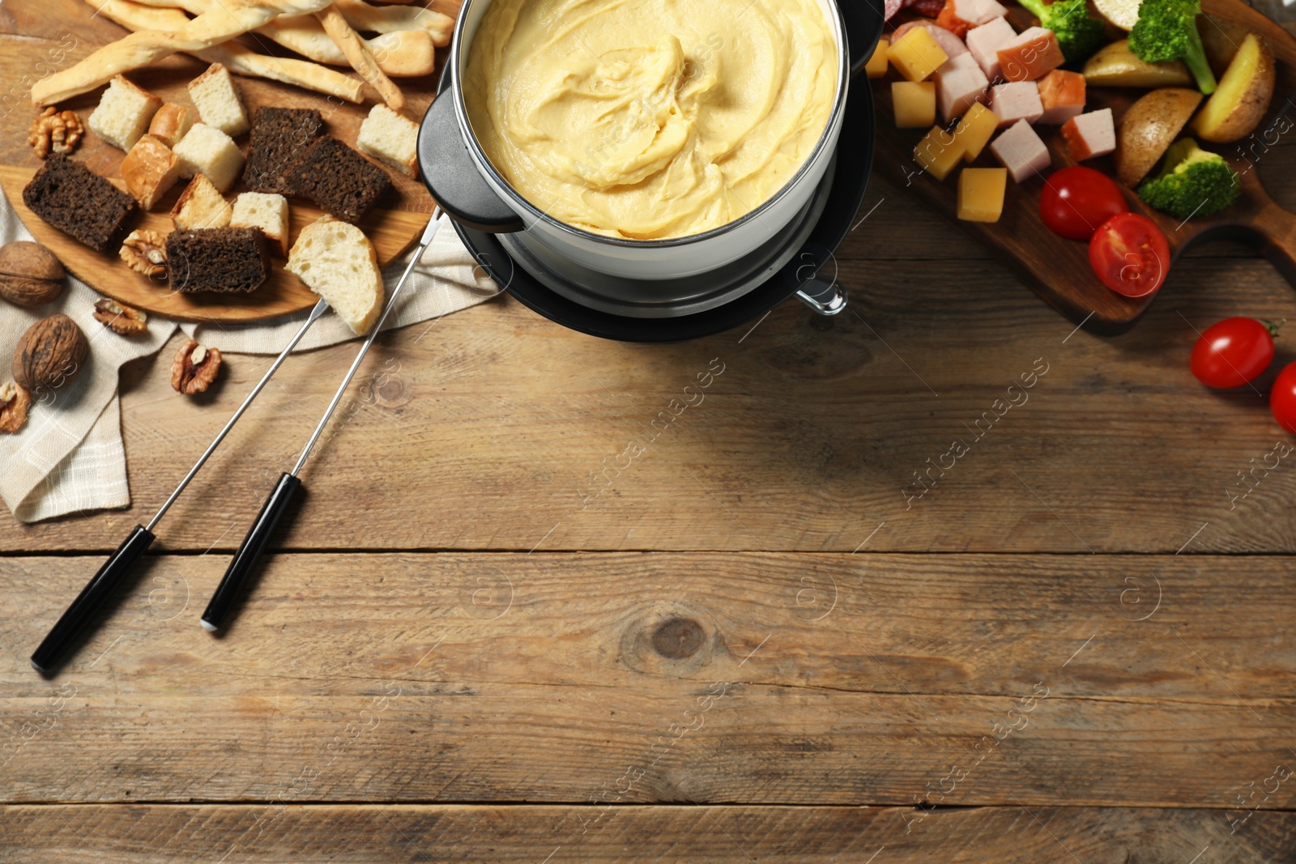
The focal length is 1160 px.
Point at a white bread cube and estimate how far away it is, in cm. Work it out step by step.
Location: (340, 270)
Edge pixels: (309, 224), (373, 321)
Size in the image = √((373 - 309)² + (321 - 224)²) = 116 px
Physical size ≈ 5.7 cm
Distance = focal length · physical size / size in the image = 1160 · 5.7 / 116 = 57.0 cm
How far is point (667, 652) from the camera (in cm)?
57.0
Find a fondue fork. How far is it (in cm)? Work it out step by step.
Location: (293, 479)
Edge pixels: (207, 627), (437, 207)
Size in the image = √((437 - 207)² + (627 - 207)²) = 479 px
Physical size ≈ 23.2 cm
Distance = focal length · physical size / size in the image = 1160 · 23.2 / 479 = 56.2 cm
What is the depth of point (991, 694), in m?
0.567
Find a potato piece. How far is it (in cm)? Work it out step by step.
Location: (1239, 95)
Edge pixels: (1213, 140), (1267, 45)
Size in the image = √((1267 - 1213)² + (140 - 45)²) = 109 px
Physical size ≈ 5.3 cm
Distance = focal length · physical size / size in the image = 1160 · 5.3 / 109 = 56.4 cm
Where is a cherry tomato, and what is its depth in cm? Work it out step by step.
Location: (1079, 201)
Edge pixels: (1040, 209), (1124, 196)
Size in the image = √((1124 - 1040)² + (209 - 196)²) = 85 px
Physical size ≈ 4.2 cm
Distance = focal length · physical size / size in the image = 1160 · 4.2 / 85 = 57.3 cm
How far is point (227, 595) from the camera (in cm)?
55.9
